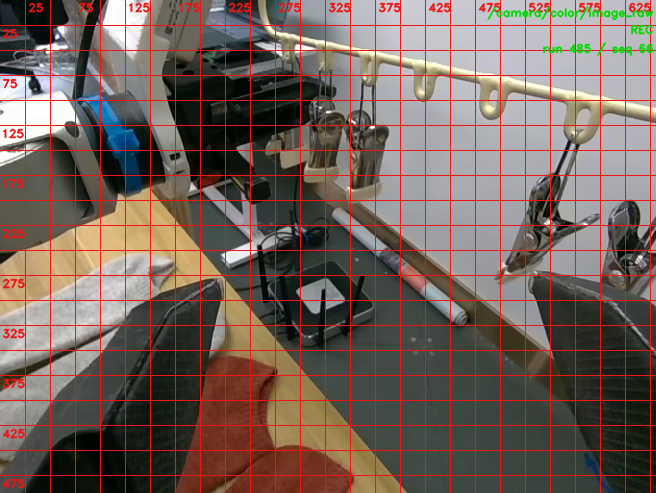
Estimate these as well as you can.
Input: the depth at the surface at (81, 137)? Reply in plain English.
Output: The estimated depth of the surface at (81, 137) from the camera is 20.1 centimetres.
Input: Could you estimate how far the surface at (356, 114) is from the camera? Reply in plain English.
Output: The z-distance from the camera to the surface at (356, 114) is 23.1 centimetres.
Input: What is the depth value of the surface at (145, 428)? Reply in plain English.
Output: The distance between the camera and the surface at (145, 428) comes out to 6.7 centimetres.
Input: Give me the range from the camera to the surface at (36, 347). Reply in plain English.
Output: The scene depth at the surface at (36, 347) is 36.2 centimetres.
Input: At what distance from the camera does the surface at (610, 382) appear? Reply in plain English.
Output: The z-distance from the camera to the surface at (610, 382) is 7.5 centimetres.
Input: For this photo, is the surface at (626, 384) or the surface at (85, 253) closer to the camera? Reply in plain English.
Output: In this photo, of the surface at (626, 384) and the surface at (85, 253), the one closer to the camera is the surface at (626, 384).
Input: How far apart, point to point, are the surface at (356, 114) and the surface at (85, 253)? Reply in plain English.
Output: A straight line from the surface at (356, 114) to the surface at (85, 253) would be 37.4 centimetres long.
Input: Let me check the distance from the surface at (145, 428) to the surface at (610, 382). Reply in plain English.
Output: Measured in 3D, the distance from the surface at (145, 428) to the surface at (610, 382) is 7.7 centimetres.
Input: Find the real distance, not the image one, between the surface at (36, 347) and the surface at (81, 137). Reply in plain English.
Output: The surface at (36, 347) and the surface at (81, 137) sit about 24.1 centimetres from each other.
